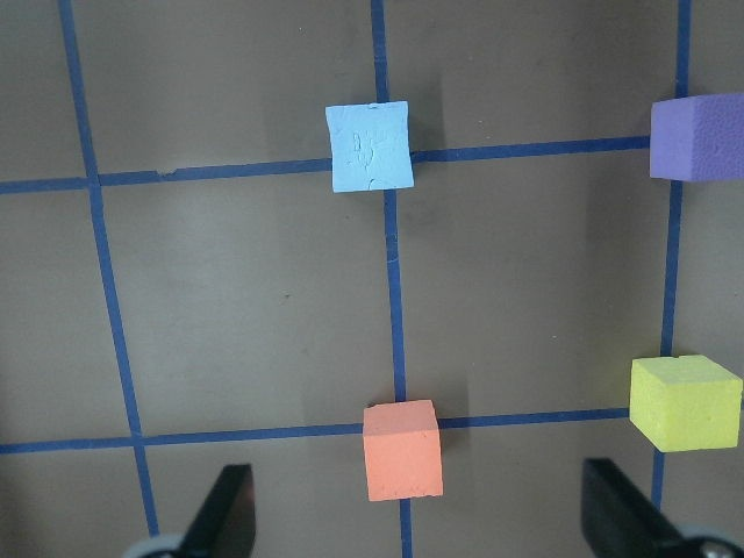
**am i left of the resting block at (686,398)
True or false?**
true

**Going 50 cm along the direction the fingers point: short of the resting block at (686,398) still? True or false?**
false

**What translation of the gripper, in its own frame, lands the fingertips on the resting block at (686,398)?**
right: 23.1 cm, down: 6.4 cm, forward: 25.6 cm

